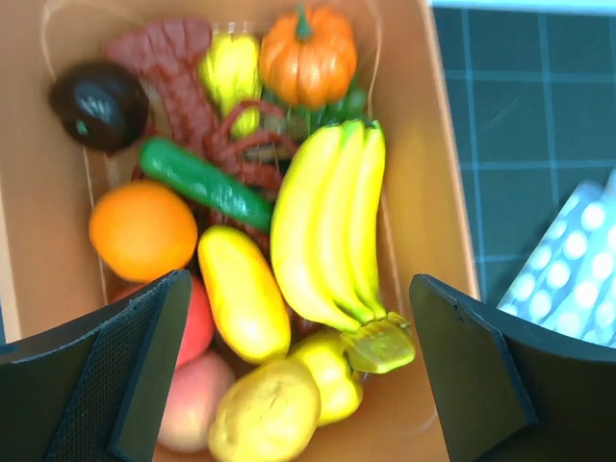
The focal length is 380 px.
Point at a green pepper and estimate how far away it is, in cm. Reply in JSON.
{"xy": [166, 163], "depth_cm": 27.9}
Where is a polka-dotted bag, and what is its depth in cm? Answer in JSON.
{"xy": [563, 291], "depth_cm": 43.2}
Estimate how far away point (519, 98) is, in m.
0.446
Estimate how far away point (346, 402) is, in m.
0.284
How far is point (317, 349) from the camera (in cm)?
29.0
